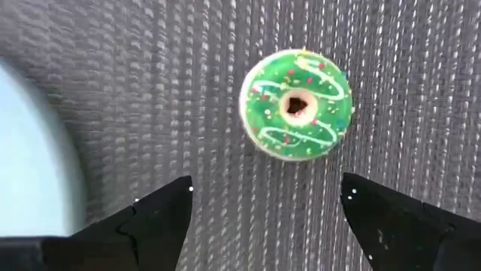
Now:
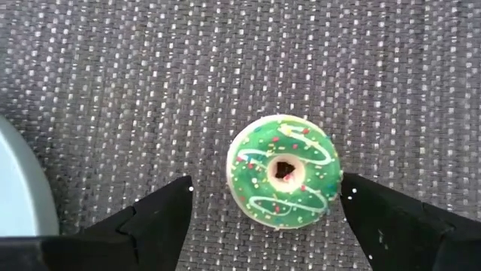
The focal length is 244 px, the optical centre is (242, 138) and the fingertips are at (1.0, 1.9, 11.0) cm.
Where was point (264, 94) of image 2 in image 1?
[263, 27]
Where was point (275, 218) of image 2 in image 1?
[285, 149]
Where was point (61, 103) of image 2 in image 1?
[60, 48]
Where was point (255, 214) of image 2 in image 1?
[265, 144]
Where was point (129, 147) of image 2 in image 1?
[131, 88]
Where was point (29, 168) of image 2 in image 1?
[44, 115]
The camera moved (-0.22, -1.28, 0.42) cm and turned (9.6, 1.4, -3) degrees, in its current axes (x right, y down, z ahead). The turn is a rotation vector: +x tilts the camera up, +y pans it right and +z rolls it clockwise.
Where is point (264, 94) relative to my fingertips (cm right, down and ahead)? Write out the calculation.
In image 1: (263, 27)
Lens distortion: small
With the camera's turn undone = (263, 27) rotated by (-9.6, -1.4, 3) degrees = (260, 74)
Disparity in y = 74 - 94 = -20 px
Pixels from centre = 74 - 138 = -64 px
Depth = (focal length * move down - pixels from centre * move ahead) / disparity = (244 * (-1.28) - (-64) * 0.42) / (-20) = (-312.32 - (-26.88)) / (-20) = -285.44 / (-20) = 14.3 cm
Right of the camera = (x - centre x) * depth / focal length = (264 - 242) * 14.3 / 244 = 1.3 cm
Down from the camera = (y - centre y) * depth / focal length = (94 - 138) * 14.3 / 244 = -2.6 cm
Offset = (right, down, depth) - fingertips = (1.3, -2.6, 14.3) - (1.0, 1.9, 11.0) = (0.3, -4.5, 3.3) cm
Would closing now pinch that exact spot? no
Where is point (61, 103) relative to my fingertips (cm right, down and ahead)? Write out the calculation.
In image 1: (60, 48)
Lens distortion: small
With the camera's turn undone = (60, 48) rotated by (-9.6, -1.4, 3) degrees = (64, 82)
Disparity in y = 82 - 103 = -21 px
Pixels from centre = 82 - 138 = -56 px
Depth = (focal length * move down - pixels from centre * move ahead) / disparity = (244 * (-1.28) - (-56) * 0.42) / (-21) = (-312.32 - (-23.52)) / (-21) = -288.8 / (-21) = 13.8 cm
Right of the camera = (x - centre x) * depth / focal length = (61 - 242) * 13.8 / 244 = -10.2 cm
Down from the camera = (y - centre y) * depth / focal length = (103 - 138) * 13.8 / 244 = -2.0 cm
Offset = (right, down, depth) - fingertips = (-10.2, -2.0, 13.8) - (1.0, 1.9, 11.0) = (-11.2, -3.9, 2.8) cm
Would closing now pinch that exact spot? no
